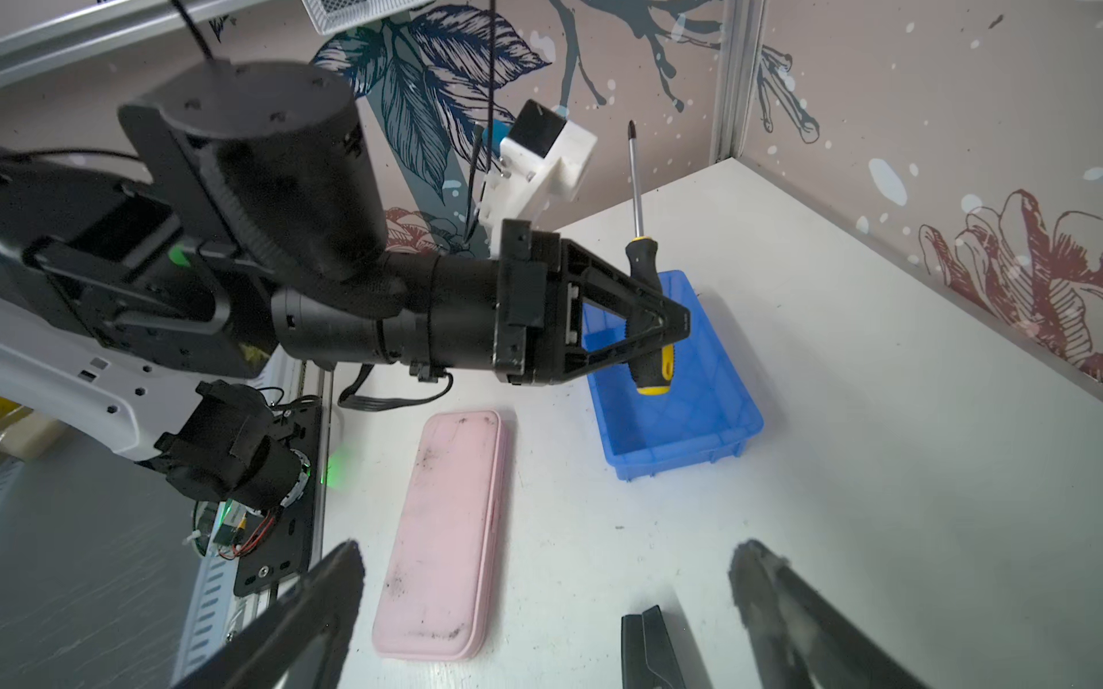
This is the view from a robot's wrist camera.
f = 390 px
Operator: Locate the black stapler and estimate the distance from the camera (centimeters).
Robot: <651, 650>, 27.0cm
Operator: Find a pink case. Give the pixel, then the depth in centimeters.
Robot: <444, 531>, 34.7cm
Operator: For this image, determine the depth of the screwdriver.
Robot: 22.2cm
